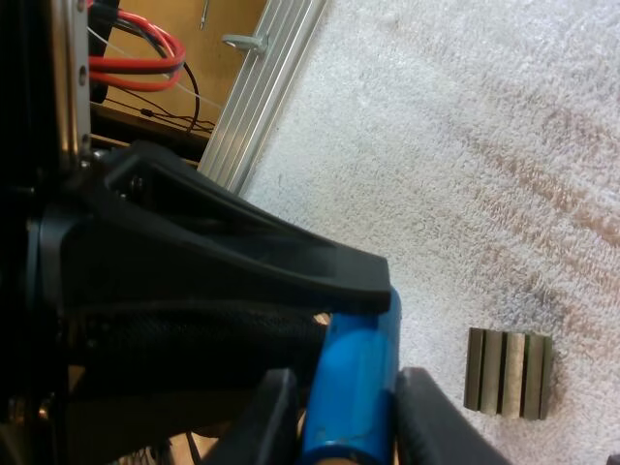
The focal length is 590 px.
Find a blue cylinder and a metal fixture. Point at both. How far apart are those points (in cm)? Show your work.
Blue cylinder: pixel (350, 414), depth ~ 9.8 cm
Metal fixture: pixel (509, 363), depth ~ 28.4 cm
Offset across the image ~ 9.1 cm
Depth offset = 28.4 - 9.8 = 18.6 cm
Distance = sqrt(offset across the image**2 + depth offset**2) = sqrt(9.1**2 + 18.6**2) = 20.7 cm
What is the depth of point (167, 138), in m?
1.513
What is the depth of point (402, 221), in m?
0.399
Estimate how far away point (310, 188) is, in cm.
48.8
